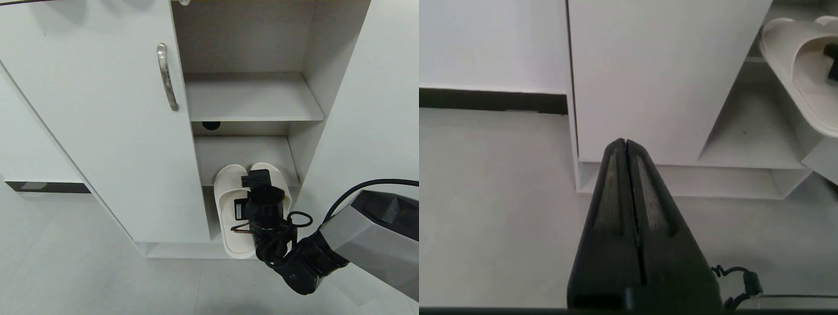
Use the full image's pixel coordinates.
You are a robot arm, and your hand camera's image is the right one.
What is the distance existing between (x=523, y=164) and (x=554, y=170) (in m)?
0.07

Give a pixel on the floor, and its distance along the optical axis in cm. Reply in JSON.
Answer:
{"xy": [454, 201], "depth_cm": 55.2}

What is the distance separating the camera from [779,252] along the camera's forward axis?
1.936ft

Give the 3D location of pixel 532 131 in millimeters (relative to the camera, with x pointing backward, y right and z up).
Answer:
(-678, -236, 63)

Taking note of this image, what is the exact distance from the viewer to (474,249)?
0.51 m

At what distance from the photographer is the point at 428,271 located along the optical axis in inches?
18.63

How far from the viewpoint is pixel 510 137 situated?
660 mm

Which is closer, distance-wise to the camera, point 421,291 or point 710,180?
point 421,291

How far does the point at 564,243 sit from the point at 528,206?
109 mm

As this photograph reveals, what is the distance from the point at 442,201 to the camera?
1.799ft

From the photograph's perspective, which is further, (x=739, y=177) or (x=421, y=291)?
(x=739, y=177)

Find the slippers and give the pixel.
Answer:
[807,57]

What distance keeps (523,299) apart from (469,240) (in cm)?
15.3

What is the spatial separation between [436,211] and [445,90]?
1.007 feet

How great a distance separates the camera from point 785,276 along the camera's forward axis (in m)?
0.56

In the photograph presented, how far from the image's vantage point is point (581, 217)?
0.57 metres

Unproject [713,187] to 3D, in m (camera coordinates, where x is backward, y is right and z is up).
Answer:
(-0.643, 0.184, -0.066)

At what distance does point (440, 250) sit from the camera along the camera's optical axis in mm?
496
